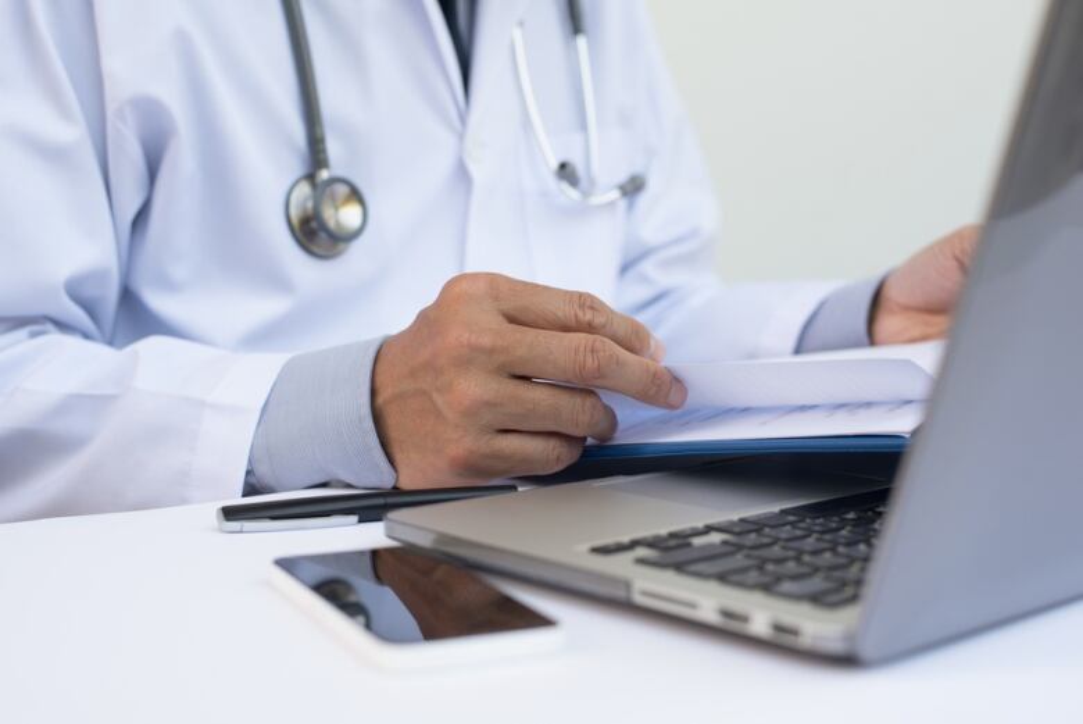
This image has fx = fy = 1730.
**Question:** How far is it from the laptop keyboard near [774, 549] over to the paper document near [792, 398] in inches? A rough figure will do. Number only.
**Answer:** 7

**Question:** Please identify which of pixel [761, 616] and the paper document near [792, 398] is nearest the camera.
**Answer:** pixel [761, 616]

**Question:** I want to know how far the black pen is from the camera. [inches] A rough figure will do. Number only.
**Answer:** 34

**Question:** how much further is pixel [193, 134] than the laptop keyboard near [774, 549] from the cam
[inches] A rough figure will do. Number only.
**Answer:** 21

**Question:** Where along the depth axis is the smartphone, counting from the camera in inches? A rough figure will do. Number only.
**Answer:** 26

